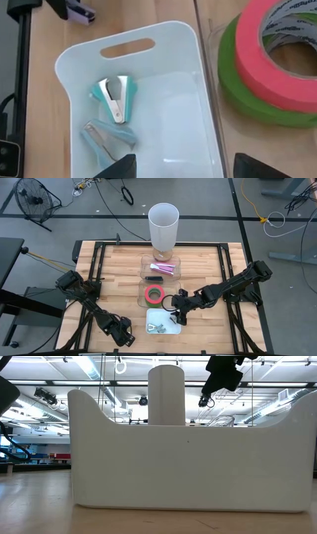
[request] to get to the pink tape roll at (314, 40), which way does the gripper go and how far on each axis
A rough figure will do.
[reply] Right: 0.13 metres, up: 0.05 metres and forward: 0.15 metres.
